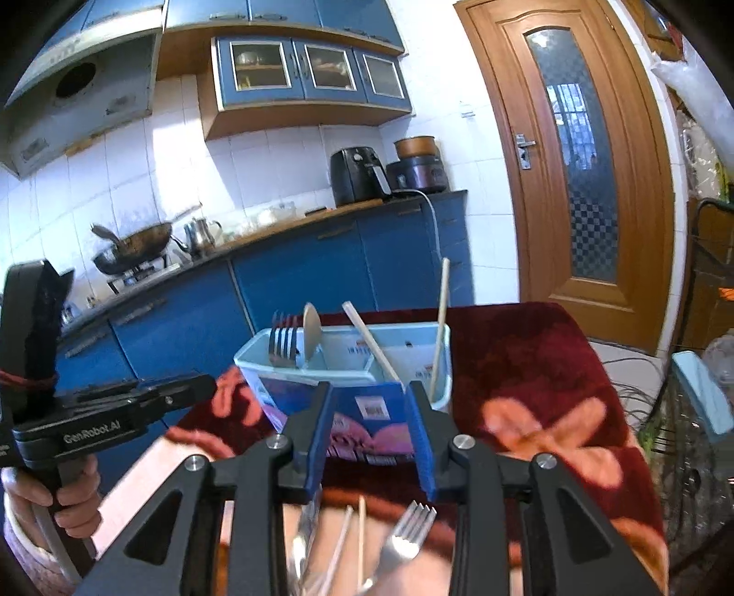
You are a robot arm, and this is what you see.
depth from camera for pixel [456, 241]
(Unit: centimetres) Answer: 139 centimetres
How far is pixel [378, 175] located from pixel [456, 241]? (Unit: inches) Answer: 22 inches
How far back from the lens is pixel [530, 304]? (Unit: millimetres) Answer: 444 millimetres
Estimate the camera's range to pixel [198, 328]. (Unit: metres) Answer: 0.66 metres
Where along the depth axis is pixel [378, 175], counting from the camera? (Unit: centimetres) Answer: 113 centimetres
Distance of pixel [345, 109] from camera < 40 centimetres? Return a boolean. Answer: false
